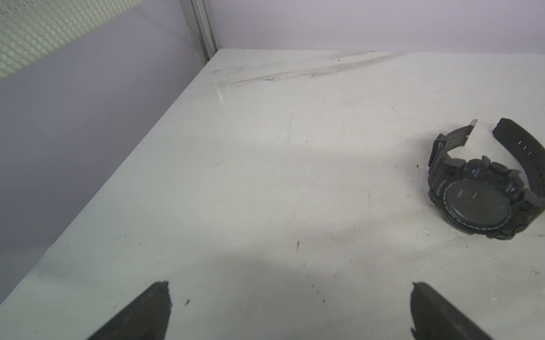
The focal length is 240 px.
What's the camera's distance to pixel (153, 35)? 356mm
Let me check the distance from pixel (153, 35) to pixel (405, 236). 395mm
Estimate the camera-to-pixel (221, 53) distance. 423mm
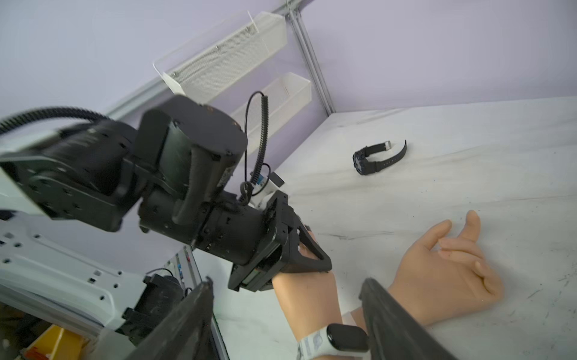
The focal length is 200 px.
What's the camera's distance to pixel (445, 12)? 442mm
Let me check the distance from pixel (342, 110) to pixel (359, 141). 302mm
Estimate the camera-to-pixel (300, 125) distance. 830mm
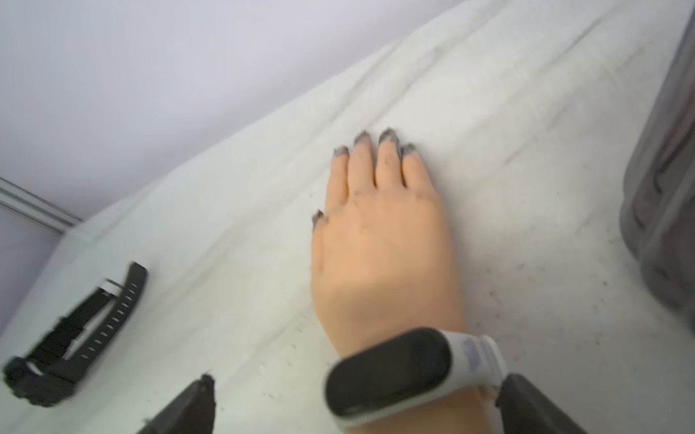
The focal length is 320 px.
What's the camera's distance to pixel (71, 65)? 400mm
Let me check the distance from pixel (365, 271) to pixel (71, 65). 470mm
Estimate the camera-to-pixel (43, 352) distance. 313mm
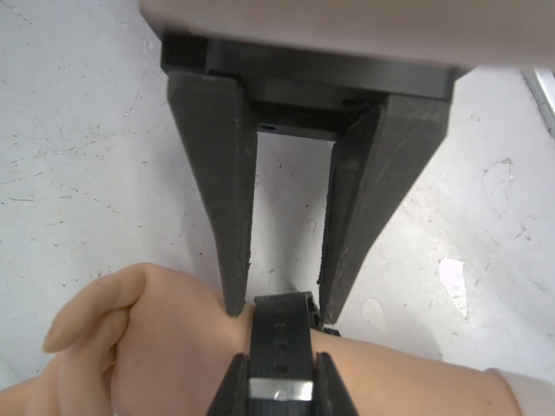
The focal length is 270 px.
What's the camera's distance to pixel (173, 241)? 173mm
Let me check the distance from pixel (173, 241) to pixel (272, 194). 68mm
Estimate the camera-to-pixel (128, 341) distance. 124mm
